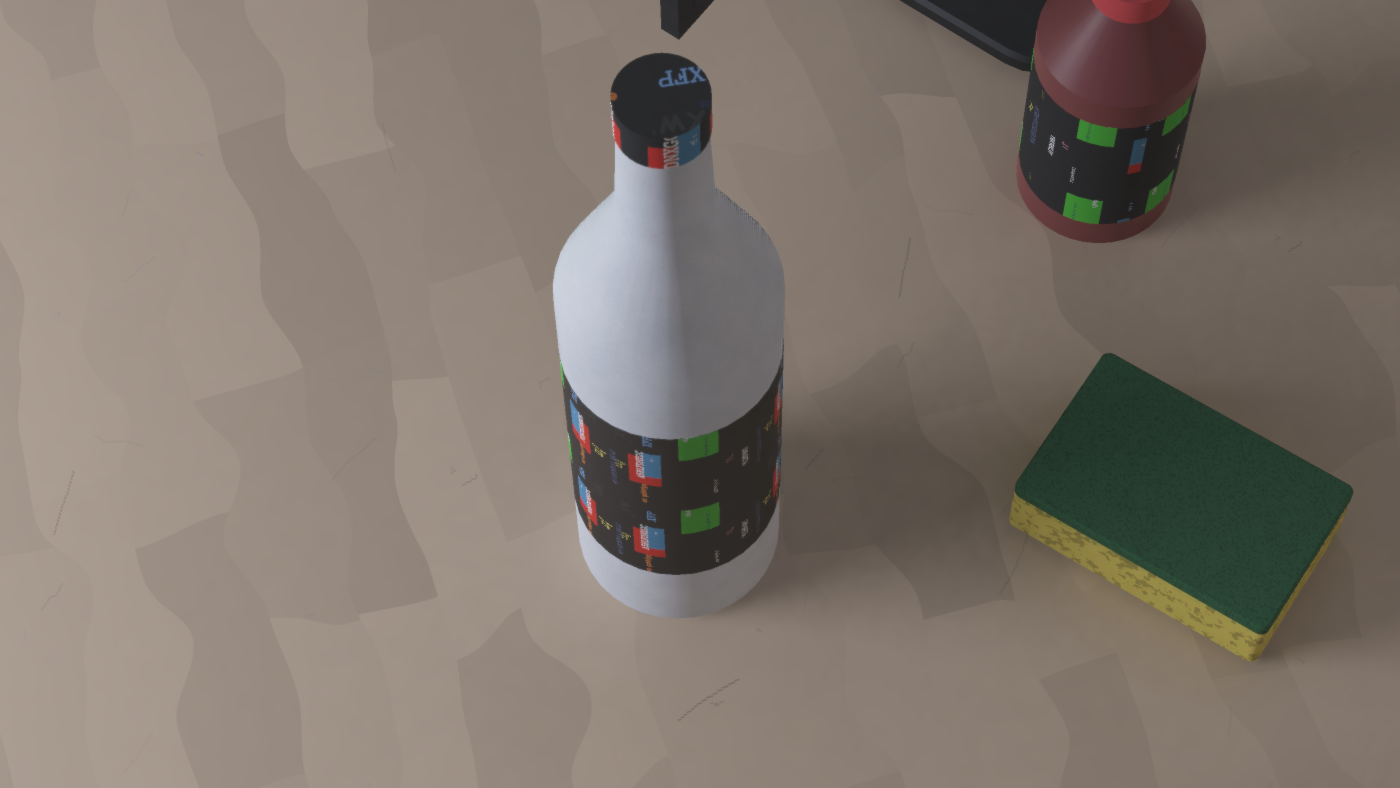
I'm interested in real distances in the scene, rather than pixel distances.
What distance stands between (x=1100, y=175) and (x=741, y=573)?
0.208 metres

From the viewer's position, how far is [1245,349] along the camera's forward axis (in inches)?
48.35

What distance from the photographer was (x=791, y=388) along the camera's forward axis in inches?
48.13

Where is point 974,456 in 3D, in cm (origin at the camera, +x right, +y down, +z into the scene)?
(10.5, 2.4, 120.8)

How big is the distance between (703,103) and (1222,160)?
40.0 cm

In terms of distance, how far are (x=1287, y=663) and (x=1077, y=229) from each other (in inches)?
7.65

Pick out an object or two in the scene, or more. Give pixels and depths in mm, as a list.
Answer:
- sponge (1179, 506): 1162 mm

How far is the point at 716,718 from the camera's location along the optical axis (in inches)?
45.68

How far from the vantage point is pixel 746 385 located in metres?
1.032

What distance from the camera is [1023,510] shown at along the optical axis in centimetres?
117.6

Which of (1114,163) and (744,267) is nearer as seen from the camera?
(744,267)

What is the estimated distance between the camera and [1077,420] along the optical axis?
46.40 inches

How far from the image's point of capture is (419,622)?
117.9 centimetres

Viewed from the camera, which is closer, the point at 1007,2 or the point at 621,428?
the point at 621,428

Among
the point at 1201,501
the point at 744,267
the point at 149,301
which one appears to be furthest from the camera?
the point at 149,301

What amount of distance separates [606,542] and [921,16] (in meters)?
0.292

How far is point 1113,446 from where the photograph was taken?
1173 millimetres

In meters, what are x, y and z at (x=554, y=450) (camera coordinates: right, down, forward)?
(-0.056, 0.022, 1.211)
